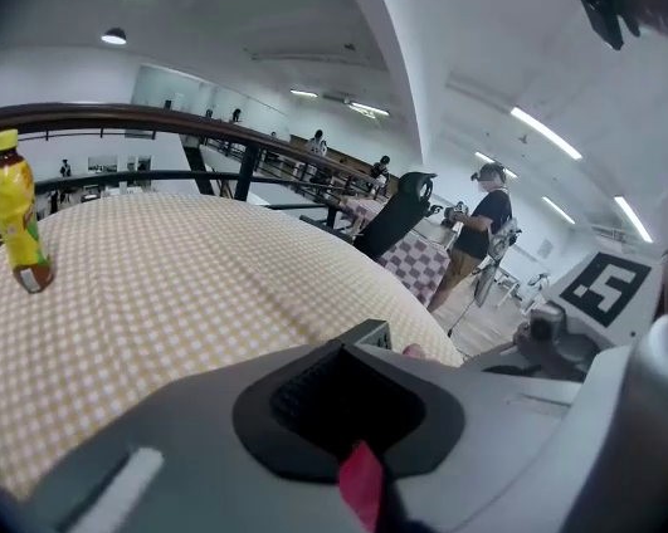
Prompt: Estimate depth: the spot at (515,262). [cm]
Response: 512.8

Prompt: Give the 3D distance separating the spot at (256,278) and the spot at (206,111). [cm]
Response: 842.9

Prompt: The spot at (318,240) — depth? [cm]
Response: 61.3

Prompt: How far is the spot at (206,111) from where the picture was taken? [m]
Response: 4.850

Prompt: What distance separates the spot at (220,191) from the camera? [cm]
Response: 503.9

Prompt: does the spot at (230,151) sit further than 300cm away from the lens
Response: yep

